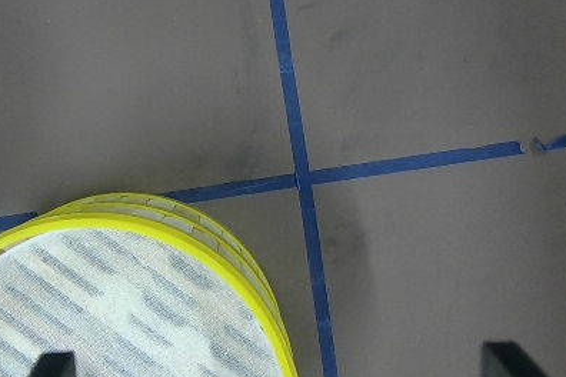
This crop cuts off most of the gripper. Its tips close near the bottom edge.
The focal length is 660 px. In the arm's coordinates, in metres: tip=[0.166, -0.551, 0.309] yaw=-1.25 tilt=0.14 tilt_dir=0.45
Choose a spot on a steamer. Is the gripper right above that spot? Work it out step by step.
Steamer: pixel (102, 346)
Spot straight below the gripper: (252, 219)
Gap right in the image ~ -0.089 m
Gap up in the image ~ -0.062 m
Image right, in the arm's axes = (cos(yaw), sin(yaw)) = (cos(-1.25), sin(-1.25)) = (0.315, -0.949)
Image up, in the arm's axes = (-sin(yaw), cos(yaw)) = (0.949, 0.315)
Move = gap right * image right + gap up * image up = -0.089 * (0.315, -0.949) + (-0.062) * (0.949, 0.315) = (-0.087, 0.065) m
New position = tip + move = (0.166, -0.551) + (-0.087, 0.065) = (0.079, -0.486) m
Distance to move = sqrt((-0.087)**2 + 0.065**2) = 0.109 m
Lined up (within 0.02 m)? 0.109 >= 0.02, so no
